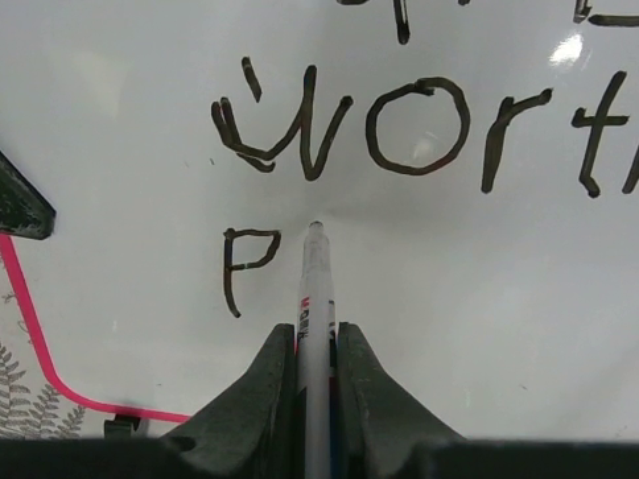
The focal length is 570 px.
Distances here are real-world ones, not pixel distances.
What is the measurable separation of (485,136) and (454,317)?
76 millimetres

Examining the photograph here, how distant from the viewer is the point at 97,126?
0.188 m

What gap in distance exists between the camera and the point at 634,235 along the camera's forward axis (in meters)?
0.192

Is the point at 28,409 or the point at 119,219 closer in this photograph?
the point at 119,219

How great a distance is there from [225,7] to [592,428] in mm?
229

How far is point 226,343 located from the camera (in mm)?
244

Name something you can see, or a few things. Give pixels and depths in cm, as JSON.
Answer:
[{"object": "marker", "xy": [314, 288], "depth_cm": 15.2}, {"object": "whiteboard", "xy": [547, 342], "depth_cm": 22.3}]

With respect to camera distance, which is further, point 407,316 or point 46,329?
point 46,329

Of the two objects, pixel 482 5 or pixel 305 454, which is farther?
pixel 482 5

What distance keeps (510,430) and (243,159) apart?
6.91 inches

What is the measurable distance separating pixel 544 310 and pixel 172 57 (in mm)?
158

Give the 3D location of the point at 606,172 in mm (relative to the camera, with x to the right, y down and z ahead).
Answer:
(90, -21, 180)

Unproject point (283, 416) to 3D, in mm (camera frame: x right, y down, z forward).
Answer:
(-6, 28, 90)

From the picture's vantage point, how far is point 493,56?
0.534 ft

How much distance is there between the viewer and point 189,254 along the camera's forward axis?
0.216 meters

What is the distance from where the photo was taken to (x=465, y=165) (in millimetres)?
183

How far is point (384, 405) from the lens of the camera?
0.298 feet

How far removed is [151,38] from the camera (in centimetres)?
16.9
